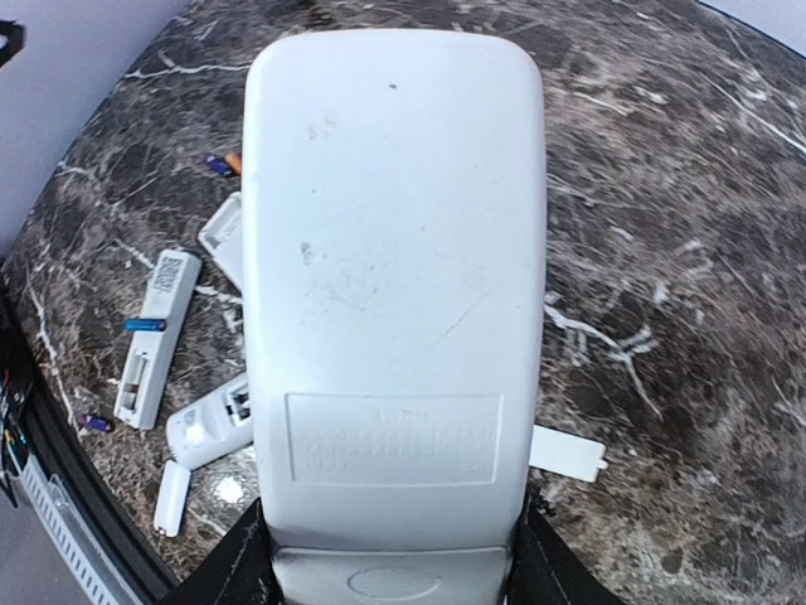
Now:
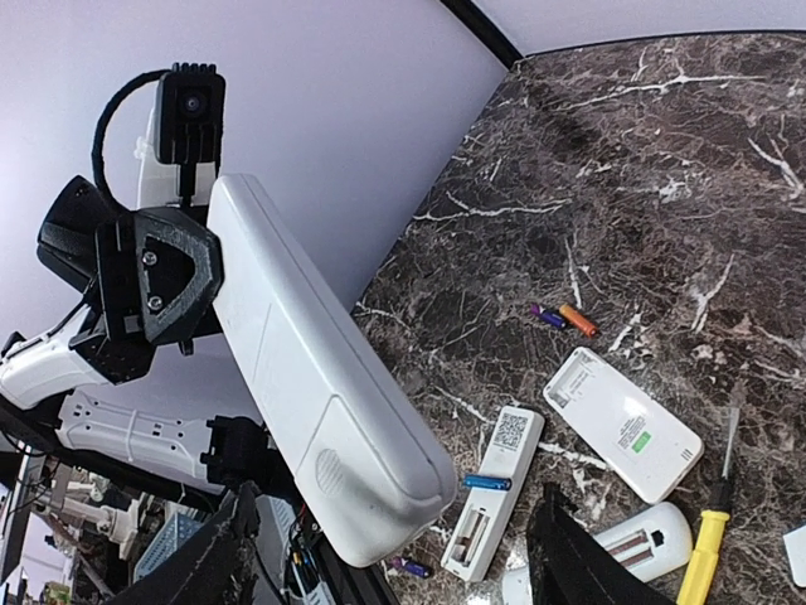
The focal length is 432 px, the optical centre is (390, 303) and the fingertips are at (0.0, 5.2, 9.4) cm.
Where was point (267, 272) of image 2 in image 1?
out of view
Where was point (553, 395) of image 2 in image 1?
[209, 238]
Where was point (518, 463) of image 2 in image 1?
[173, 304]
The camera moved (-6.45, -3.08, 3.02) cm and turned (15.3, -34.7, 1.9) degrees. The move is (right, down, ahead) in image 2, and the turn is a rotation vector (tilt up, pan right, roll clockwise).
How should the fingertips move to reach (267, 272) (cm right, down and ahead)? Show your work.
Match in image 1: out of view, so can't triangulate
Estimated depth ≈ 11.9 cm
Right of the camera = (x − centre x) × depth / focal length = (267 − 390) × 11.9 / 432 = -3.4 cm
Down from the camera = (y − centre y) × depth / focal length = (272 − 303) × 11.9 / 432 = -0.9 cm
From the fingertips = (right, down, depth) − fingertips = (-3.4, -0.9, 11.9) − (0.0, 5.2, 9.4) = (-3.4, -6.1, 2.5) cm
If I closed now, would that point be between the fingertips? no
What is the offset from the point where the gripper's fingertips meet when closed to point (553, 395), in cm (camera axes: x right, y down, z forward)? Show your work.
Match in image 1: (209, 238)
Lens distortion: too large to triangulate
Estimated depth ≈ 32.6 cm
Right of the camera ≈ 13.1 cm
Down from the camera ≈ 7.4 cm
From the fingertips = (right, down, depth) − fingertips = (13.1, 7.4, 32.6) − (0.0, 5.2, 9.4) = (13.1, 2.2, 23.2) cm
If I closed now, would that point be between the fingertips? no
